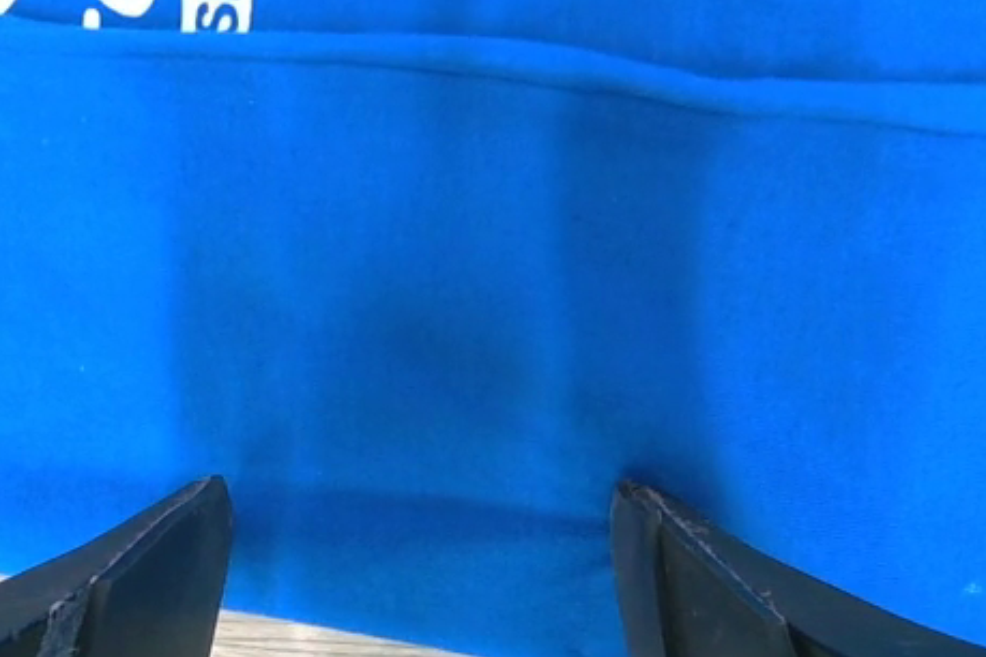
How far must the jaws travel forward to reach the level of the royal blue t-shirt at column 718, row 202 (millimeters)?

34 millimetres more.

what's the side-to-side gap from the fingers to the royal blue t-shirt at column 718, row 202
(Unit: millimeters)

49 millimetres right to line up with the royal blue t-shirt at column 718, row 202.

